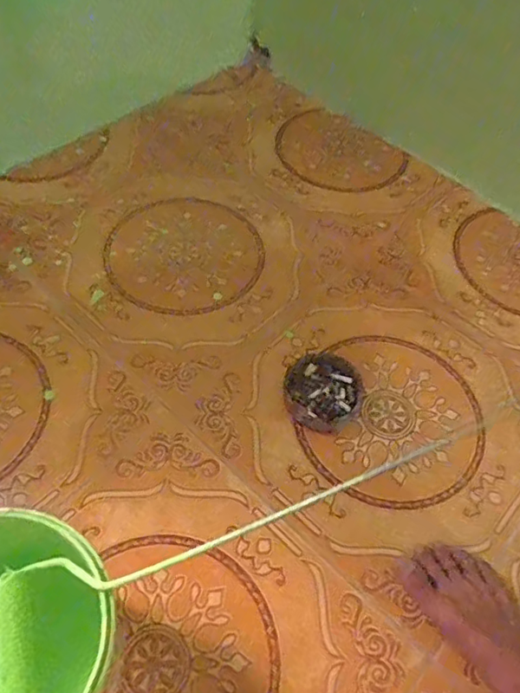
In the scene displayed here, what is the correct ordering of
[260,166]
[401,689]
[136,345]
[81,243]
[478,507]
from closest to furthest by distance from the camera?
[401,689] → [478,507] → [136,345] → [81,243] → [260,166]

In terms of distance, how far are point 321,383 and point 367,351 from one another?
0.098m

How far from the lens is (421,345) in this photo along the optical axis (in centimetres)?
79.0

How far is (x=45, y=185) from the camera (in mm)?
926

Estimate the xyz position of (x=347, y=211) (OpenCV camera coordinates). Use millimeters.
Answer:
(153, -235, 948)

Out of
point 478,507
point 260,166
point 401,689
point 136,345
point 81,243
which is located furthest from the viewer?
point 260,166

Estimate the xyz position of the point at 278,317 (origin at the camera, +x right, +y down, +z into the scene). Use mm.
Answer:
(28, -43, 805)

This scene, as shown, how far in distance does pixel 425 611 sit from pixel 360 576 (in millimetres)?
75

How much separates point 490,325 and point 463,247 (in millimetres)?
156

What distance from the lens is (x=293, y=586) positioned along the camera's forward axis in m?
0.594

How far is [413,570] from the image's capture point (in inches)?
23.42

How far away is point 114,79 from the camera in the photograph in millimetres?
1078

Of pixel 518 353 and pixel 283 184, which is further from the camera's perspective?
pixel 283 184

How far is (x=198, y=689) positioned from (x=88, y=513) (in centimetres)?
21.8

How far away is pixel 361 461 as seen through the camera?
0.681 metres

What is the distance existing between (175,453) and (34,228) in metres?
0.455

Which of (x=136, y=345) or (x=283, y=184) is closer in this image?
(x=136, y=345)

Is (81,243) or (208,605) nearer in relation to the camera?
(208,605)

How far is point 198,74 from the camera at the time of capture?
3.710ft

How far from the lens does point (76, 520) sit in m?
0.617

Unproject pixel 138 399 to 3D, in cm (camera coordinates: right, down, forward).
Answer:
(-15.9, 7.0, 71.0)

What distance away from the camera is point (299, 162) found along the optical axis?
1.004 meters

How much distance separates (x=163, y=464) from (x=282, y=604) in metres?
0.210
